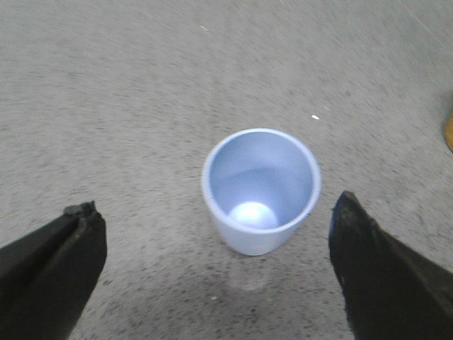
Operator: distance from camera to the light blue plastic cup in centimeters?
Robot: 30.3 centimetres
